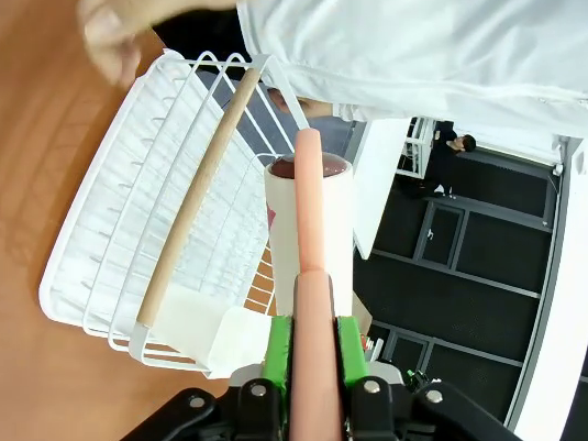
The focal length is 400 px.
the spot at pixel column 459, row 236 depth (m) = 4.77
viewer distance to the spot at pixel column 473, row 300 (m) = 4.46
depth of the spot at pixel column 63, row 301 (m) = 0.35
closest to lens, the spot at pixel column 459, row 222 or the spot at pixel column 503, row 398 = spot at pixel column 503, row 398
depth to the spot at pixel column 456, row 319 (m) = 4.45
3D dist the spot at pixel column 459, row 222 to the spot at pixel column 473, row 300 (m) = 1.02
